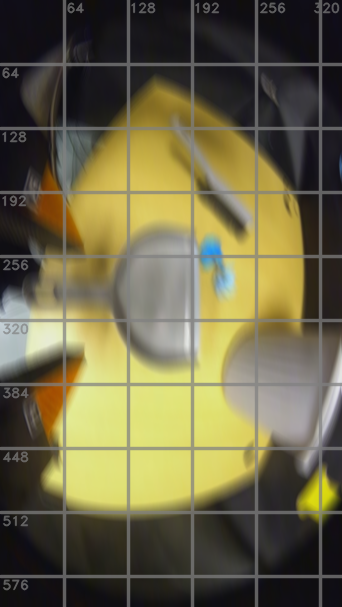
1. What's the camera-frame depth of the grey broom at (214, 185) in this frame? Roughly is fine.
31 centimetres
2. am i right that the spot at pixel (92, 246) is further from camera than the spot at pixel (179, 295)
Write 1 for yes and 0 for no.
0
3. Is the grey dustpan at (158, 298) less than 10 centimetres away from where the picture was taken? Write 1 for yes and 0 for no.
0
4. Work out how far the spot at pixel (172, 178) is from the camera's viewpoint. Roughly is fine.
33 centimetres
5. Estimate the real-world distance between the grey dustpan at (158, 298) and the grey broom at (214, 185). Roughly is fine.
24 centimetres
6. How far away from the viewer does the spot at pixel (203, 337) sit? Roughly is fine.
35 centimetres
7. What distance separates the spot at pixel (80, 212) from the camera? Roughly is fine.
26 centimetres
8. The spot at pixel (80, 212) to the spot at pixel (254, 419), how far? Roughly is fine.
47 centimetres
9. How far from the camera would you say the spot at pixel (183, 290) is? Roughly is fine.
32 centimetres
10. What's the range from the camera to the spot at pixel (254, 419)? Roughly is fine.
26 centimetres
